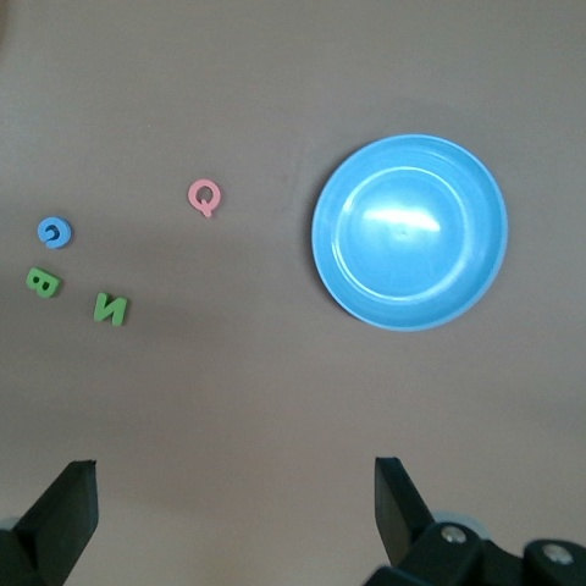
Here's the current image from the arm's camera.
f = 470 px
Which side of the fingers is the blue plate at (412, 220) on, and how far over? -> 16.6 centimeters right.
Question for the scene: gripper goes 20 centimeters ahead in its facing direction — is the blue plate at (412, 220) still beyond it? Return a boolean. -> True
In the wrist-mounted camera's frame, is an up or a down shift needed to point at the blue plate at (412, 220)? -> Up.
